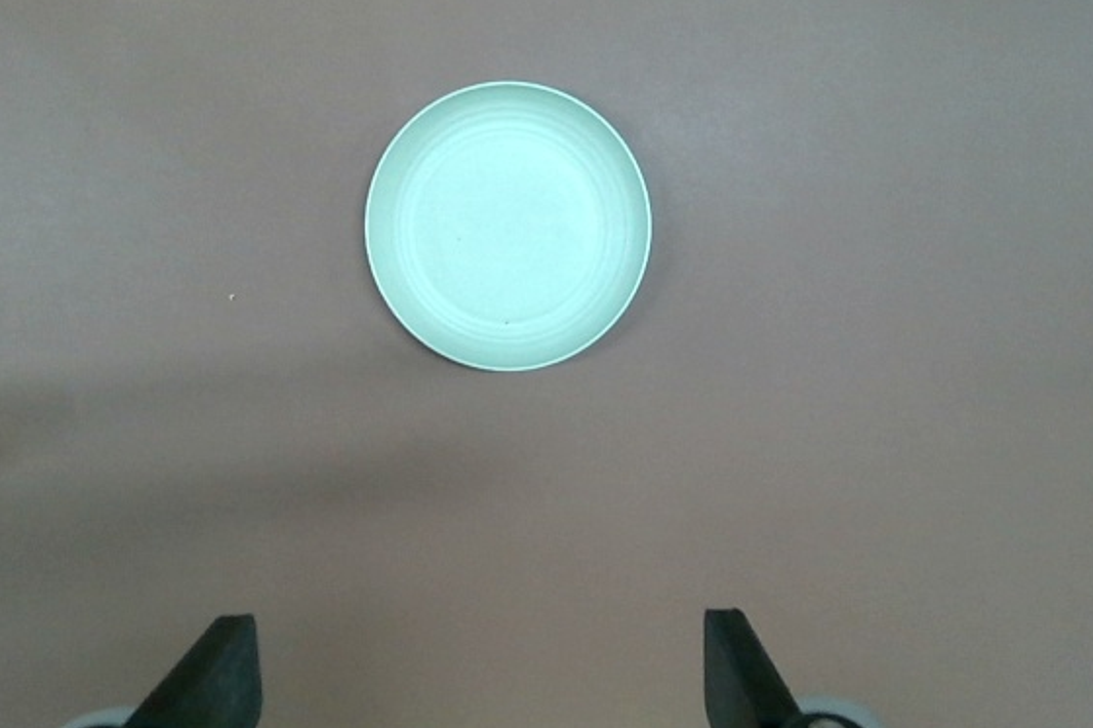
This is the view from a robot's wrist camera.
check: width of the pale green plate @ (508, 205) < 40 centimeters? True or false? True
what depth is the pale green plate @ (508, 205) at Approx. 0.607 meters
